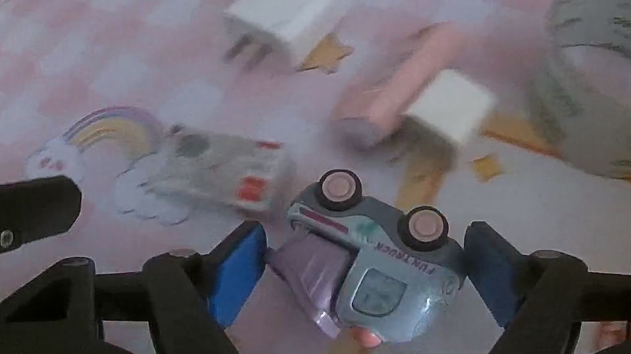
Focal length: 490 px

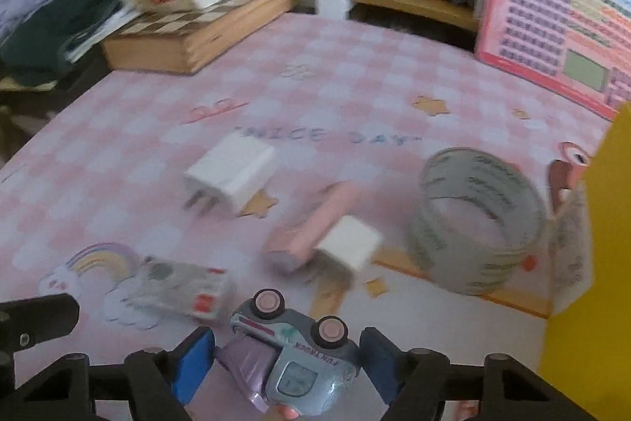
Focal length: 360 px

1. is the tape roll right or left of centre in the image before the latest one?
right
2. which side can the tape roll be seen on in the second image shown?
right
